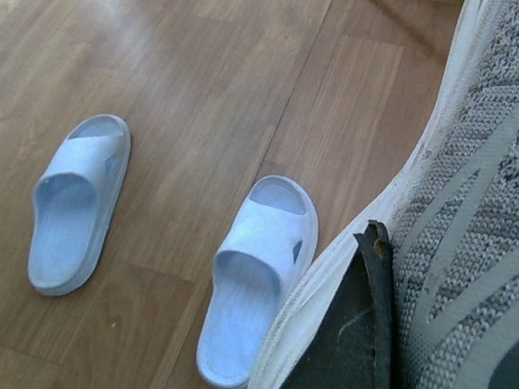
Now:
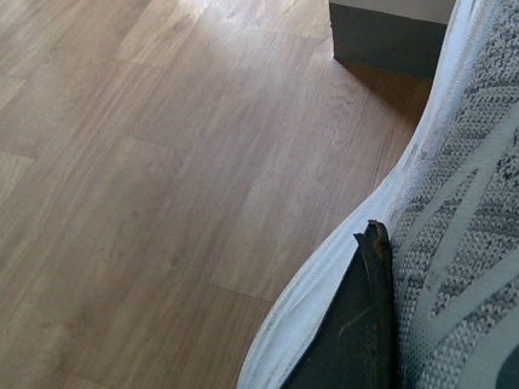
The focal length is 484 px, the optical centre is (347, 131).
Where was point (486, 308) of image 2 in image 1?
on the gripper
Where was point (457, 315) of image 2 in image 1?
on the gripper
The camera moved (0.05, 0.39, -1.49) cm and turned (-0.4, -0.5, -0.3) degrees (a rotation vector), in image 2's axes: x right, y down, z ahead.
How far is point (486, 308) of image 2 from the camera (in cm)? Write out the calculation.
In image 1: it moves with the camera, so can't triangulate
Depth by eye ≈ 6.9 cm
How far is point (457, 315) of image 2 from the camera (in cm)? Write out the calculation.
In image 1: it moves with the camera, so can't triangulate
Depth by eye ≈ 6.9 cm
